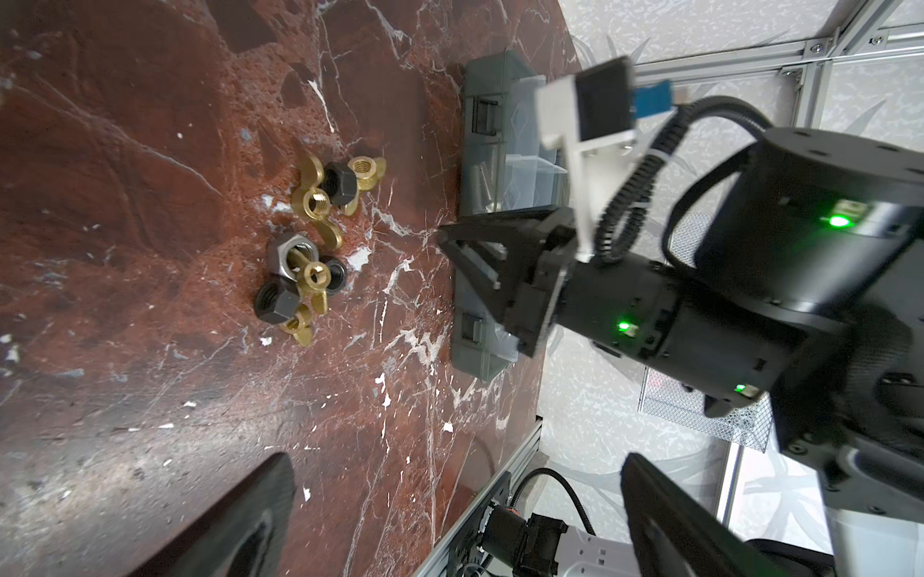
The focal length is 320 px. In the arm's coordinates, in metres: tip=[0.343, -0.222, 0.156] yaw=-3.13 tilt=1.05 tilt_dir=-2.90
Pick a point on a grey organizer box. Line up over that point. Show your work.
Grey organizer box: pixel (498, 185)
Spot straight below the gripper: (218, 354)
Offset right in the image: about 0.220 m
Offset up in the image: about 0.079 m
Image right, in the arm's axes = (cos(yaw), sin(yaw)) = (cos(-3.13), sin(-3.13)) = (-1.000, -0.012)
Image up, in the arm's axes = (-sin(yaw), cos(yaw)) = (0.012, -1.000)
Move = offset right * image right + offset up * image up = 0.220 * (-1.000, -0.012) + 0.079 * (0.012, -1.000) = (-0.219, -0.082) m
New position = tip + move = (0.343, -0.222) + (-0.219, -0.082) = (0.124, -0.304) m
Length of the move = sqrt((-0.219)^2 + (-0.082)^2) = 0.234 m
Lined up already (within 0.02 m)? 0.234 >= 0.02, so no
